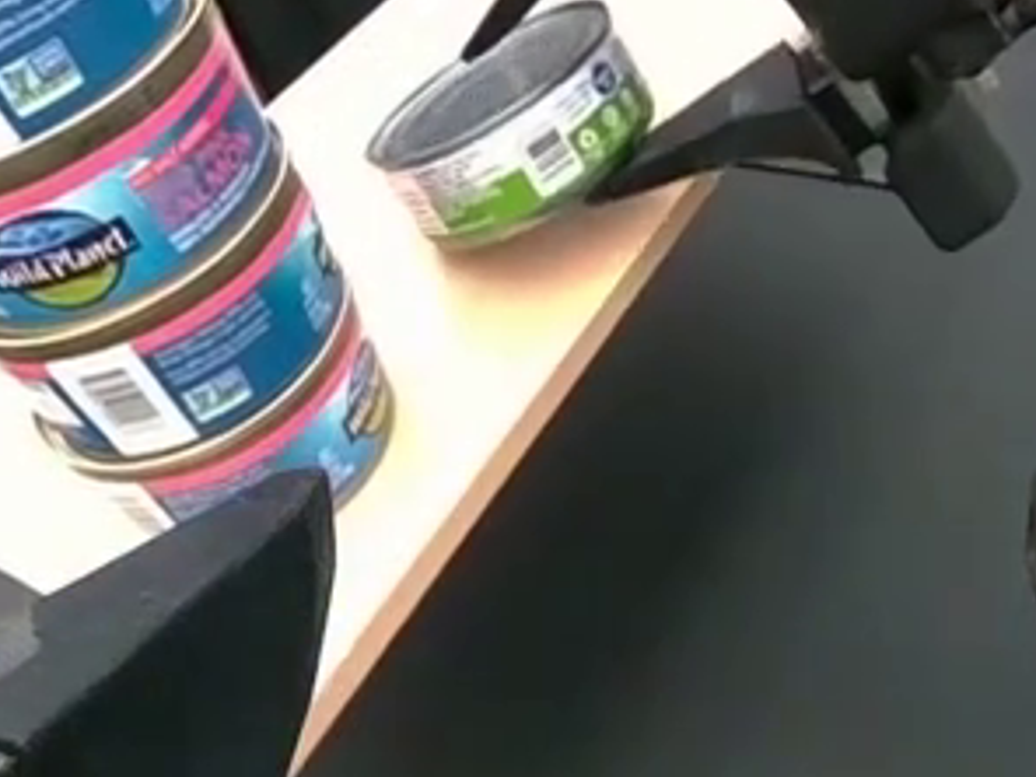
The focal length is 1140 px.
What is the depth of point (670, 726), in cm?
39.2
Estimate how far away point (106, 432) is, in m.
0.25
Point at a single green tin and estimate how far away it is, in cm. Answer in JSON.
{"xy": [512, 127], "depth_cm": 31.3}
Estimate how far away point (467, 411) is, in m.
0.31
